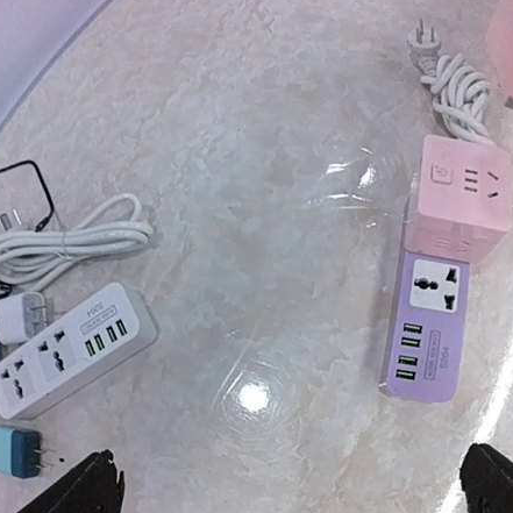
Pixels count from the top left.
If the white plug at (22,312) is the target, is a rightward correction in the camera view the wrong move? -> yes
To correct an aim that landed on the white plug when the white power strip was the target, which way in the image should it move, left or right? -> right
If this photo were rotated a quarter turn clockwise, which part would the white power strip end up in, top or bottom? -> top
